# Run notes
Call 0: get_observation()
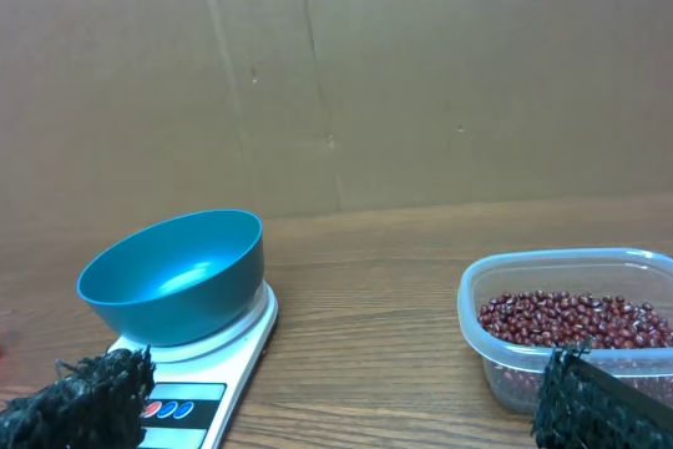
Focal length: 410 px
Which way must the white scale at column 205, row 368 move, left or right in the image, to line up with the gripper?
right

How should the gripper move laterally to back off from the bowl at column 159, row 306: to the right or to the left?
right

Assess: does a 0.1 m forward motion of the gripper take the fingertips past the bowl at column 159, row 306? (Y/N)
N

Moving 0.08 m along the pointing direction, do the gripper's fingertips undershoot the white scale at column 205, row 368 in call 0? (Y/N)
Y

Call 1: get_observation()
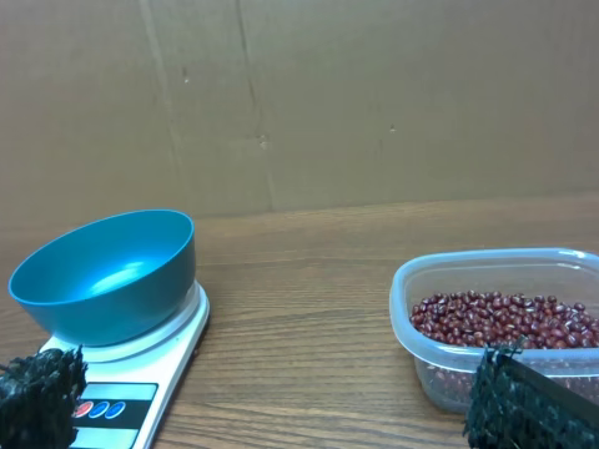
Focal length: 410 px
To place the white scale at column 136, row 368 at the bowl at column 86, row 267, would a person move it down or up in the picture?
up

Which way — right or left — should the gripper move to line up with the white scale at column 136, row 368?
left

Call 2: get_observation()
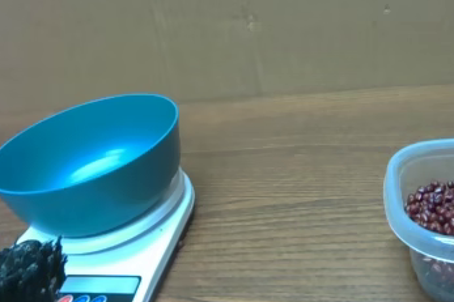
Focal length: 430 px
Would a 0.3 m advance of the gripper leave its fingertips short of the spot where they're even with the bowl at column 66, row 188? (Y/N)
N

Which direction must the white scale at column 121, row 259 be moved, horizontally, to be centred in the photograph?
right

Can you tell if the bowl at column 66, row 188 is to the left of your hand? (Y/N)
Y

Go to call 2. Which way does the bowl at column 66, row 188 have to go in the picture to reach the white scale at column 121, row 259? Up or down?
down

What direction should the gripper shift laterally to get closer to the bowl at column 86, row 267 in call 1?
left

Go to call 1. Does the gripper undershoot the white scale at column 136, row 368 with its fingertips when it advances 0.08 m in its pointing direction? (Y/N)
Y

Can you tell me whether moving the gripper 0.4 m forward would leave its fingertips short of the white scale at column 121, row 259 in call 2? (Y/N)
N

